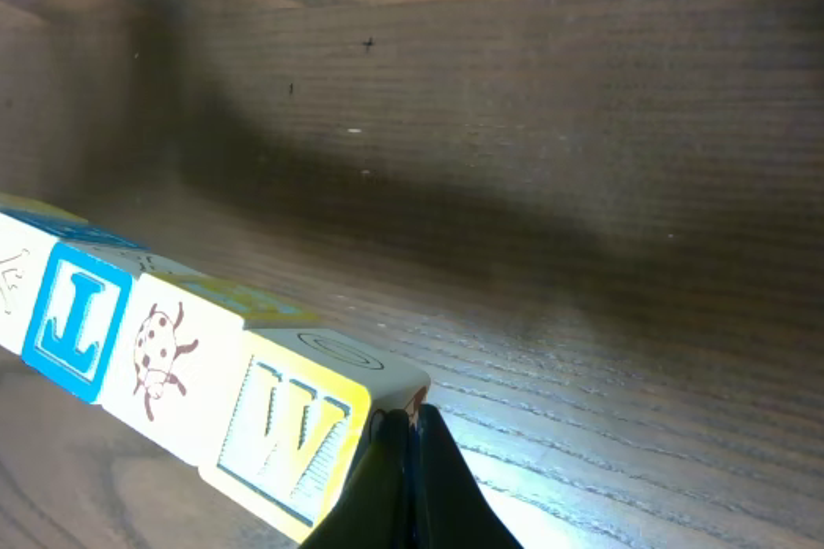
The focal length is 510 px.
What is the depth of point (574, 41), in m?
0.169
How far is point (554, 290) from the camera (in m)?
0.163
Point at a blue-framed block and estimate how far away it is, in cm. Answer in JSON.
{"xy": [68, 365], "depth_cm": 11.6}
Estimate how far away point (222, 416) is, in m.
0.099
